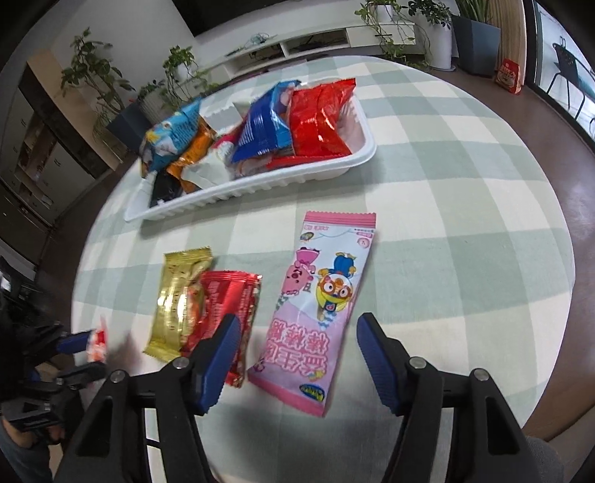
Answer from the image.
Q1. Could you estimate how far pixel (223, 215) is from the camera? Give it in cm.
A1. 20.5 cm.

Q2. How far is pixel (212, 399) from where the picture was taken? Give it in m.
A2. 0.063 m.

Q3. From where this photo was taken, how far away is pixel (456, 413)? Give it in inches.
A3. 1.9 in.

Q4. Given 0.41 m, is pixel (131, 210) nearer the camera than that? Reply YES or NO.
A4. YES.

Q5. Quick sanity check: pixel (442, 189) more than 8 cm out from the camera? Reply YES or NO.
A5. YES.

